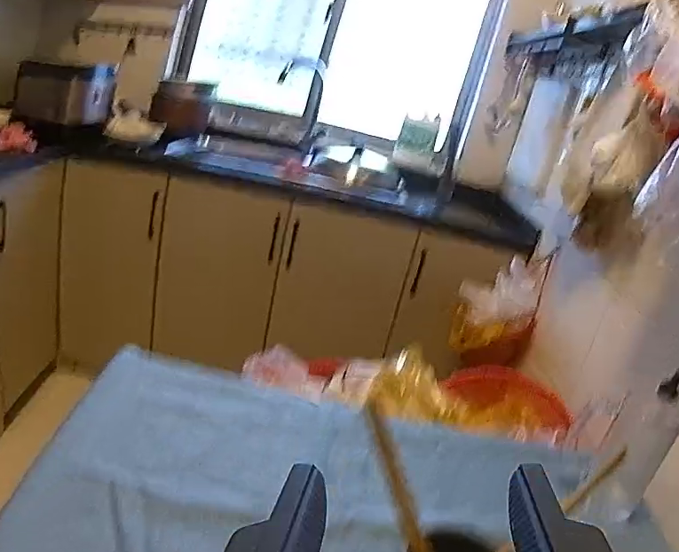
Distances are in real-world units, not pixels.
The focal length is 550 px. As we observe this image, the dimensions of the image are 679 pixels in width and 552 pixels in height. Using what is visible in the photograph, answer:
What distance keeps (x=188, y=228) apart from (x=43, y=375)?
2.403 ft

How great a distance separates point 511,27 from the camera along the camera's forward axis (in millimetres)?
1843

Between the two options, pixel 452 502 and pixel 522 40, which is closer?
pixel 452 502

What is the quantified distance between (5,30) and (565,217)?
203.2 cm

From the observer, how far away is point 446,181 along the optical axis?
193.9 cm

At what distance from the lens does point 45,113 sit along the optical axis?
143.2cm

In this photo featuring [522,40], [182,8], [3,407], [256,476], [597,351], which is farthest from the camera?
[182,8]

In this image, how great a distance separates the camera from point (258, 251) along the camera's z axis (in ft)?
5.19

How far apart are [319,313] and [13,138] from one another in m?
1.07

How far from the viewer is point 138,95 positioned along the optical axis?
76.90 inches

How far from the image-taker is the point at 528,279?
1320 millimetres

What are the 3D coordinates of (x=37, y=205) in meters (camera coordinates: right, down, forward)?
(-0.876, -0.222, 1.400)

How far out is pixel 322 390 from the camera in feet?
3.31

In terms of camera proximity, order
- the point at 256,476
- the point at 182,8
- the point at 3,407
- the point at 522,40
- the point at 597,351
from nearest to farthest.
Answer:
the point at 256,476 → the point at 597,351 → the point at 3,407 → the point at 522,40 → the point at 182,8

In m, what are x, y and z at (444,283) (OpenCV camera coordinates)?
(0.307, 0.021, 1.587)

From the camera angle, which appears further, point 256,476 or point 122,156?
point 122,156

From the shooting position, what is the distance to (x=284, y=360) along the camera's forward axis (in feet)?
3.42

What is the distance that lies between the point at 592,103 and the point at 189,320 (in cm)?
131.7

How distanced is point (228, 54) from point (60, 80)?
2.648 ft

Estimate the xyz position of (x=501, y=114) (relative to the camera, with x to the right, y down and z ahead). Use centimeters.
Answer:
(56.1, -59.3, 184.3)

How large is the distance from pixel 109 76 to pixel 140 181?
0.39 metres

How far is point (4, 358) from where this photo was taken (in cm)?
135.2
